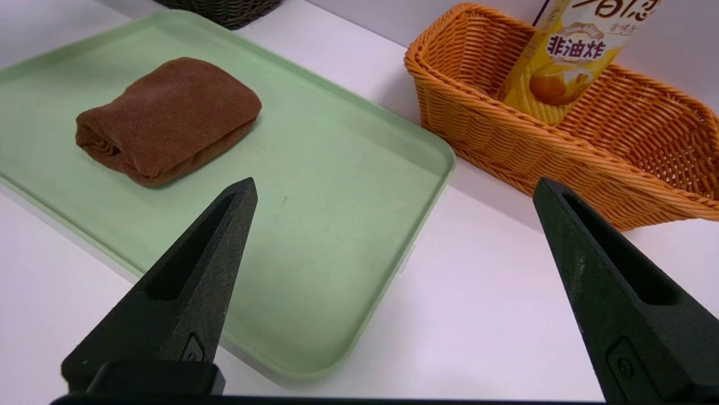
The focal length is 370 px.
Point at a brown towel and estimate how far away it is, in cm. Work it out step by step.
Location: (183, 113)
Edges: (101, 163), (238, 81)
Span in the image = √((238 − 101)² + (163 − 81)²) = 160 px
Actual span ≈ 12.7 cm
Distance from the camera = focal length × actual span ÷ span in the image = 370 × 12.7 ÷ 160 = 29.4 cm
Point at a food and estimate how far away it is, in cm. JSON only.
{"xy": [585, 28], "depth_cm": 27.8}
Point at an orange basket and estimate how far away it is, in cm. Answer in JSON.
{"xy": [630, 149], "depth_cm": 40.9}
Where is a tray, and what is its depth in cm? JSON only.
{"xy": [348, 166], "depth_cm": 34.0}
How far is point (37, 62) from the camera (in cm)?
33.7
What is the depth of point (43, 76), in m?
0.338
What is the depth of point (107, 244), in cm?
25.2
